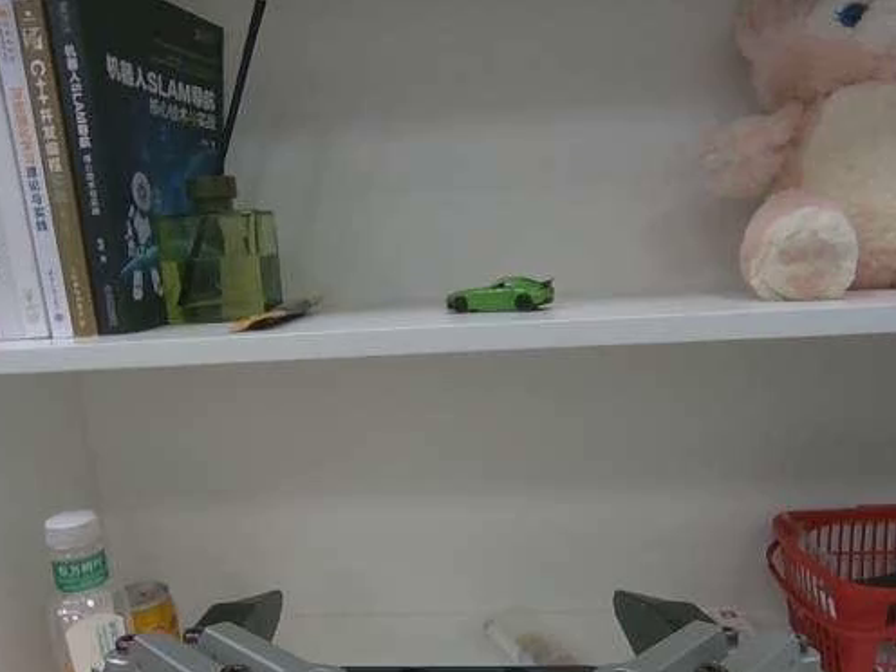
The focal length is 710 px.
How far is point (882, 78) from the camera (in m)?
0.52
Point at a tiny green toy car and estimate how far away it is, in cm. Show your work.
Pixel: (512, 295)
Endpoints: (448, 297), (553, 291)
Size in pixels = sqrt((553 - 448)**2 + (297 - 291)**2) = 105 px
Real size ~ 7.8 cm
Depth = focal length * real size / size in pixels = 710 * 7.8 / 105 = 52.7 cm
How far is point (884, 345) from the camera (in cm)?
67.9
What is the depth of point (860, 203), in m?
0.52
